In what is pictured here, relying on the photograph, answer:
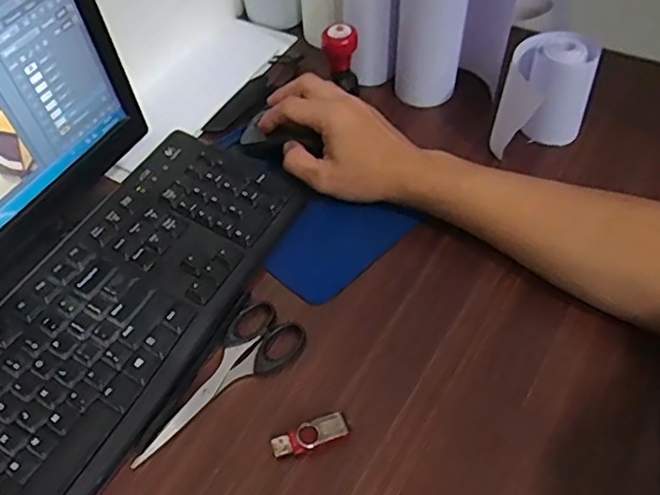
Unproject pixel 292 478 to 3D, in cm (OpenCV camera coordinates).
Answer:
(-2.5, 15.4, 38.4)

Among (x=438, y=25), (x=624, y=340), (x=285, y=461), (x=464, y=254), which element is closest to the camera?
(x=285, y=461)

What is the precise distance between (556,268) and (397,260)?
12.0 cm

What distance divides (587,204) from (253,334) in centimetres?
26.2

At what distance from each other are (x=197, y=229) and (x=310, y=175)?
0.108 m

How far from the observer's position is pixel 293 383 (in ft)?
1.411

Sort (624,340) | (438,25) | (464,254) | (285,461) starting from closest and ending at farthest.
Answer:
(285,461), (624,340), (464,254), (438,25)

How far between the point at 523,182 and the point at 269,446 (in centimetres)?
27.6

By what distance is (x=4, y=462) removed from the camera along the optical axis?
373 millimetres

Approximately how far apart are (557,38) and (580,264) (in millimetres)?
204

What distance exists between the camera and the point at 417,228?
1.660ft

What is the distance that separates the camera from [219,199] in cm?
51.4

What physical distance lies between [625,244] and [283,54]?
41.4 cm

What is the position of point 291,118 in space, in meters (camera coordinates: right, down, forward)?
(-0.035, -0.111, 0.525)

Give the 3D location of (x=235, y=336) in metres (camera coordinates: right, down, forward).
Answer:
(-0.073, 0.069, 0.449)

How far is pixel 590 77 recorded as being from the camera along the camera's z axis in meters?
0.529

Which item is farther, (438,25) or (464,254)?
(438,25)

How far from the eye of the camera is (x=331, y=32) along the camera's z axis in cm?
57.7

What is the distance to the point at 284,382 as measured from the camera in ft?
1.412

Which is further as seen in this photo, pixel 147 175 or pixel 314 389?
pixel 147 175

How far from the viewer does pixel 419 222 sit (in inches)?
20.22

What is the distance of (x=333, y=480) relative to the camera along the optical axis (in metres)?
0.384

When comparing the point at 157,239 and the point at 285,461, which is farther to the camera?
the point at 157,239
